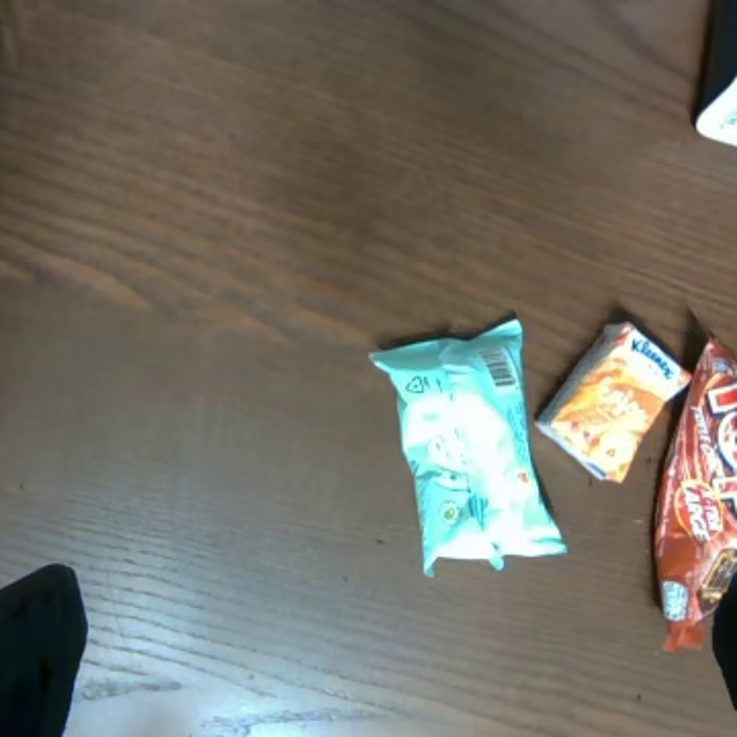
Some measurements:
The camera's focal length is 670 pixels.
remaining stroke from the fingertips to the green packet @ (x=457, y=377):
0.233 m
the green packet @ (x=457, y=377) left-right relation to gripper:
right
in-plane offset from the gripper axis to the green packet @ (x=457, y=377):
right: 0.031 m; down: 0.081 m
